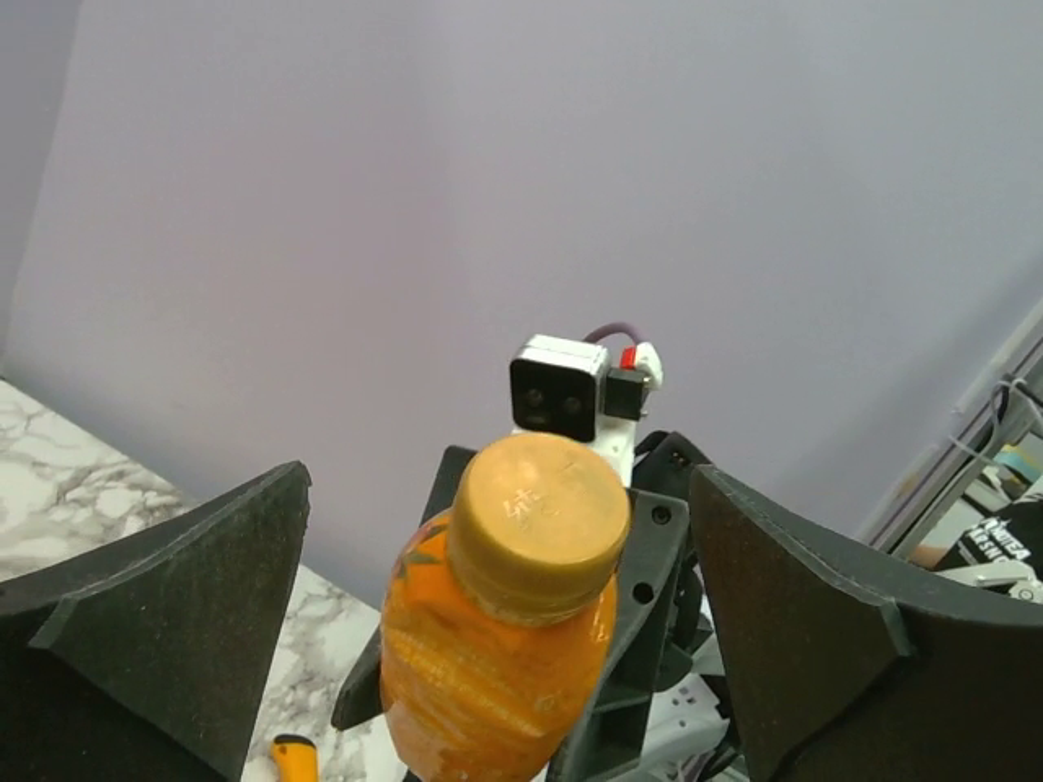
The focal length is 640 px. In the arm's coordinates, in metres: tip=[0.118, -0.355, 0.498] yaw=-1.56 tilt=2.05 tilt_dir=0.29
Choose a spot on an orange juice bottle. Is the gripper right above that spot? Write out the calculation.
Orange juice bottle: pixel (497, 619)
Going straight down, the gripper lands at: (455, 555)
Offset right in the picture ≈ 0.014 m
Offset up in the picture ≈ -0.013 m
Picture right, in the arm's axes = (cos(yaw), sin(yaw)) = (cos(-1.56), sin(-1.56)) = (0.011, -1.000)
Picture up, in the arm's axes = (-sin(yaw), cos(yaw)) = (1.000, 0.011)
Move = offset right · picture right + offset up · picture up = 0.014 · (0.011, -1.000) + (-0.013) · (1.000, 0.011) = (-0.013, -0.014) m
Target = tip + move = (0.118, -0.355) + (-0.013, -0.014) = (0.105, -0.369) m
Distance to move = √((-0.013)² + (-0.014)²) = 0.019 m
Lined up (within 0.02 m)? 0.019 < 0.02, so yes
